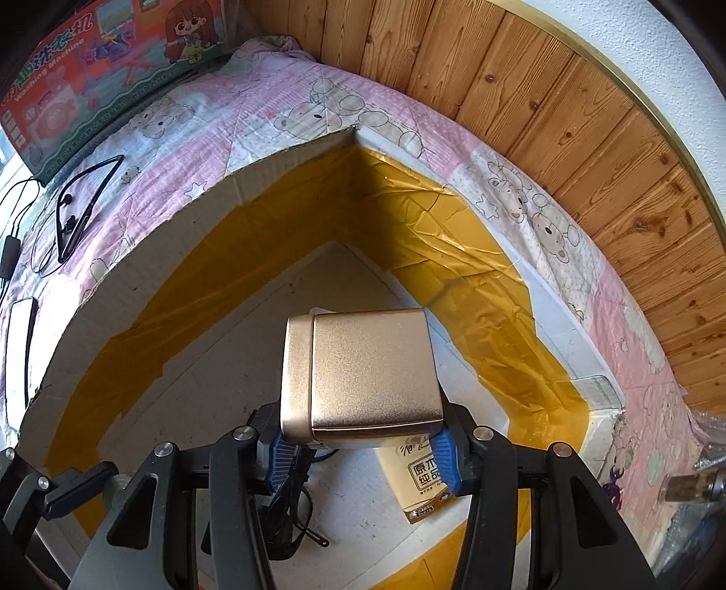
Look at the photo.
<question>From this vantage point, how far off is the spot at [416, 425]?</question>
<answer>0.074 m</answer>
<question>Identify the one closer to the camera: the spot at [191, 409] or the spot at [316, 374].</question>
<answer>the spot at [316, 374]</answer>
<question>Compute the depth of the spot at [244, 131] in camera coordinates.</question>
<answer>0.256 m</answer>
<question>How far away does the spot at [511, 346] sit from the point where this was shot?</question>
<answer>0.149 m</answer>
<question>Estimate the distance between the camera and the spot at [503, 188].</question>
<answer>0.283 m</answer>
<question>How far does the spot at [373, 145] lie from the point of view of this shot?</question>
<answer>0.123 m</answer>
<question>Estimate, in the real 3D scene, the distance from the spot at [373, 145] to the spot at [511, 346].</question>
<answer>0.136 m</answer>
